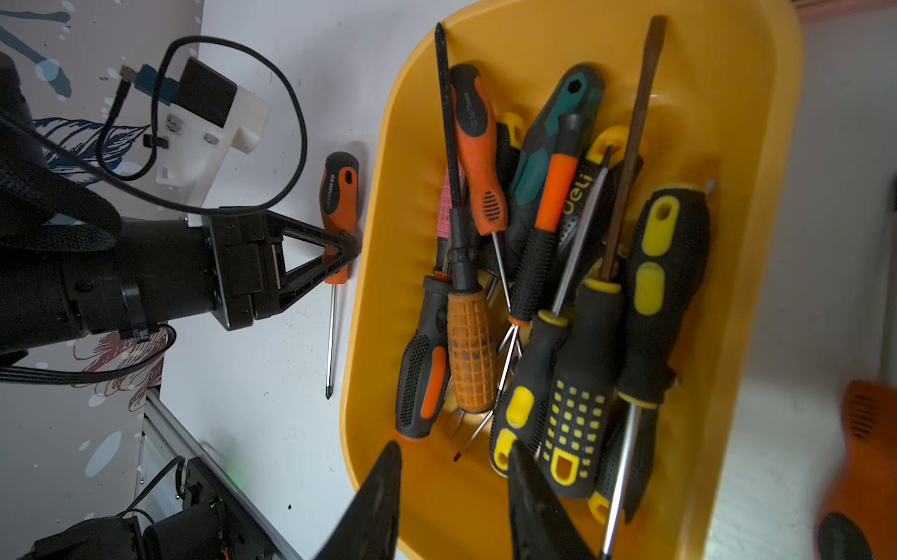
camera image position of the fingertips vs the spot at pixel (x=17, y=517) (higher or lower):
higher
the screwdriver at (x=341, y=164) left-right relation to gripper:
left
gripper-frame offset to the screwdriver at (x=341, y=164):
left: 8.5 cm, up: 5.3 cm, forward: 19.0 cm
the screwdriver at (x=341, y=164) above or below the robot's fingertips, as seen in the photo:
above
